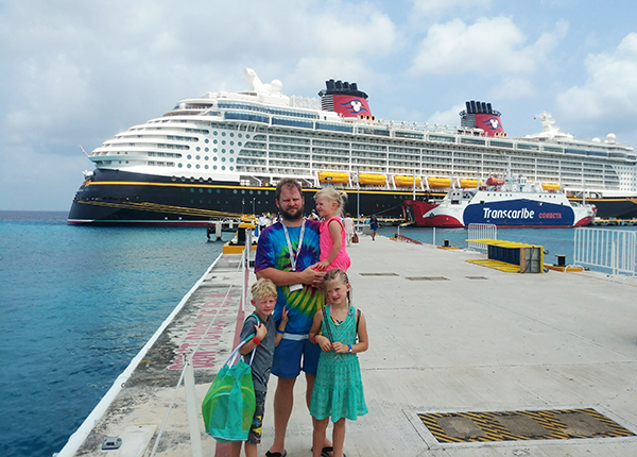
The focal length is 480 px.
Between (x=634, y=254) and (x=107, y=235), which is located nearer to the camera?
(x=634, y=254)

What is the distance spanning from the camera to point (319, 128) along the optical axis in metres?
53.0

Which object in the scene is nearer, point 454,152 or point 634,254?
point 634,254

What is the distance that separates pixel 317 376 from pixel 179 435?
3.46 ft

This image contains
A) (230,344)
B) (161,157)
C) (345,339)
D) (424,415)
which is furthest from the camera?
(161,157)

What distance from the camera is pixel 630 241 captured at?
402 inches

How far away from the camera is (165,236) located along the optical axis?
35.0 meters

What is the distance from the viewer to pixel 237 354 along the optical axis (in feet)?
8.70

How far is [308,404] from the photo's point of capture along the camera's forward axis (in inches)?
122

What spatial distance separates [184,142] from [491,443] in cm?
4514

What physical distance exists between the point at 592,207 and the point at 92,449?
5954 cm

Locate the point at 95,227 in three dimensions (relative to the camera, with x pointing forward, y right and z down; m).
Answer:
(44.47, -20.66, -0.05)

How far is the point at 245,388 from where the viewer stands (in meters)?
2.52

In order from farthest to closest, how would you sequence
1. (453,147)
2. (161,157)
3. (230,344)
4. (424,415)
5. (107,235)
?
1. (453,147)
2. (161,157)
3. (107,235)
4. (230,344)
5. (424,415)

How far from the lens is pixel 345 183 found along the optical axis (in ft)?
169

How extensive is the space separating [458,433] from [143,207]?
1635 inches

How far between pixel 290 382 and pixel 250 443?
0.42 m

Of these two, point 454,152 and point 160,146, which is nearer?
point 160,146

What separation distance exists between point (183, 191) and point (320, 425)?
4139 centimetres

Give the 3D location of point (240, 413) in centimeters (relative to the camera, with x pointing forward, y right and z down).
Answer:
(246, -40, 95)

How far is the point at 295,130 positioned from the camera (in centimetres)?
5147

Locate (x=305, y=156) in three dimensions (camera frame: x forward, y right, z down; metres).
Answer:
(52.44, -1.45, -7.81)

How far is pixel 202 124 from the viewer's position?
1834 inches
